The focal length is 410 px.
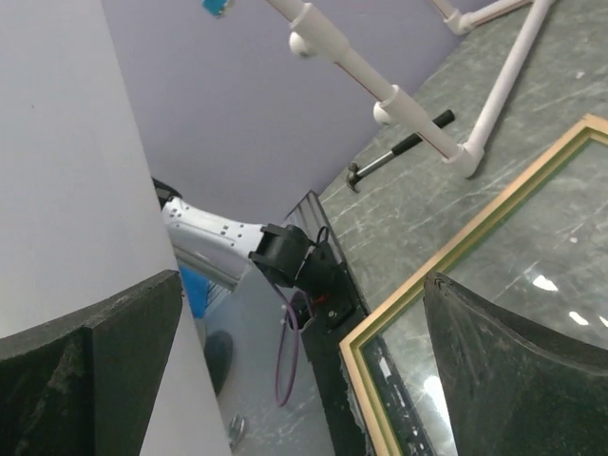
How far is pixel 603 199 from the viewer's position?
1.403 ft

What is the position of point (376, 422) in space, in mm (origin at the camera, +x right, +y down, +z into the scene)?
(85, 227, 479)

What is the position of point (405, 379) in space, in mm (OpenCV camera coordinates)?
(124, 185, 500)

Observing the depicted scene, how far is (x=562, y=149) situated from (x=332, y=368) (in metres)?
0.420

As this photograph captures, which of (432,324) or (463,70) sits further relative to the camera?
(463,70)

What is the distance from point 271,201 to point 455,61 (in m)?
0.485

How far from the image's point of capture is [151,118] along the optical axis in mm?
819

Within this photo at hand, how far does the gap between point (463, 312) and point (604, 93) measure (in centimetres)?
54.4

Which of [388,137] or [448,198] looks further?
[388,137]

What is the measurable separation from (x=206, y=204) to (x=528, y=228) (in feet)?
2.179

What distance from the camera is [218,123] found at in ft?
2.778

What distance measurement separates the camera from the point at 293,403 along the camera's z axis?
63.5cm

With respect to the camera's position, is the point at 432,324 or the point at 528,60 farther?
the point at 528,60

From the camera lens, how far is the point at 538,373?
0.071m

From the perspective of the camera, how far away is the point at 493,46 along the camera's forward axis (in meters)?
0.721

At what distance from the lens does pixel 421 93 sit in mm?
825

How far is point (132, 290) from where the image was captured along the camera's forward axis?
12.0cm

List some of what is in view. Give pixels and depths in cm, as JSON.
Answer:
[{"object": "hammer", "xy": [402, 146], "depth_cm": 75.9}]
